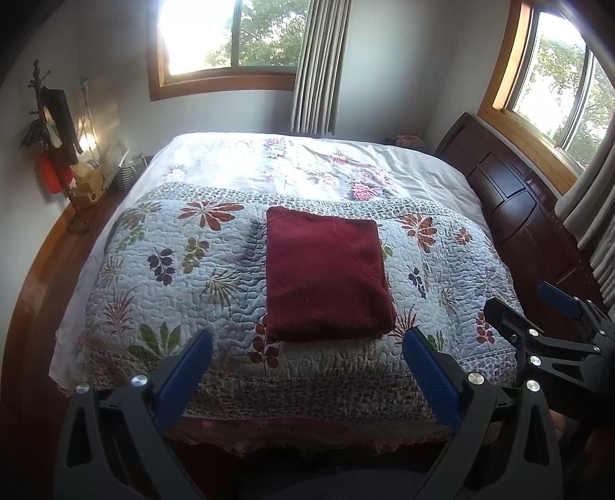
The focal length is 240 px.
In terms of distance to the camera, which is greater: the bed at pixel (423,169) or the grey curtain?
the grey curtain
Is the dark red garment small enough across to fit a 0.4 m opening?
yes
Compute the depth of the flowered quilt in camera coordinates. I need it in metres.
0.446 m
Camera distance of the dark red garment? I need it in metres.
0.431 m
